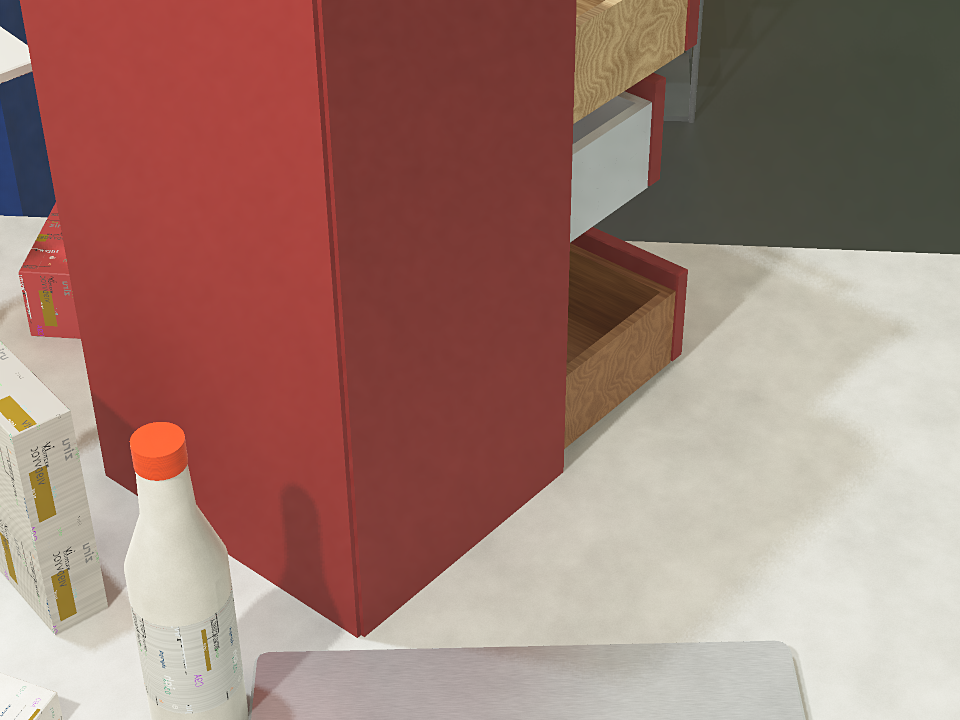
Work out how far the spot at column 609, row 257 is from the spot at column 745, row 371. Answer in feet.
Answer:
about 0.5 feet
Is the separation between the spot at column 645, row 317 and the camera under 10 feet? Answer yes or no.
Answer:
yes
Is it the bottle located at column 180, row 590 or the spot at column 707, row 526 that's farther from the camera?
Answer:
the spot at column 707, row 526
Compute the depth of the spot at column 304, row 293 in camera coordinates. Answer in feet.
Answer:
about 3.4 feet
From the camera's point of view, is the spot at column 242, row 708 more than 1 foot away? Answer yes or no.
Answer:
yes
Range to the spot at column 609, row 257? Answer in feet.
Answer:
about 4.6 feet
